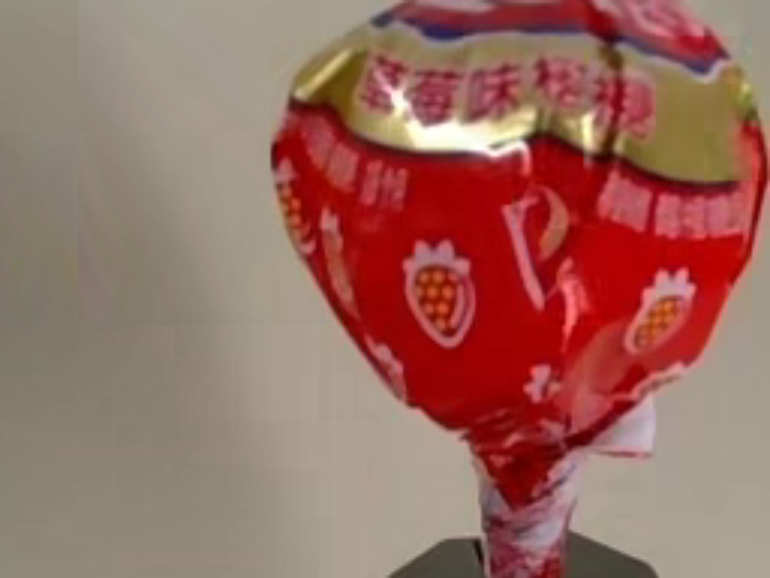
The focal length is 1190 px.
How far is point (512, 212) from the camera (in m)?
0.068
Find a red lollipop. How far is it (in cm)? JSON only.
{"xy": [524, 224], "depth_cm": 6.8}
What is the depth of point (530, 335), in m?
0.070
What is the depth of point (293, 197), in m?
0.075
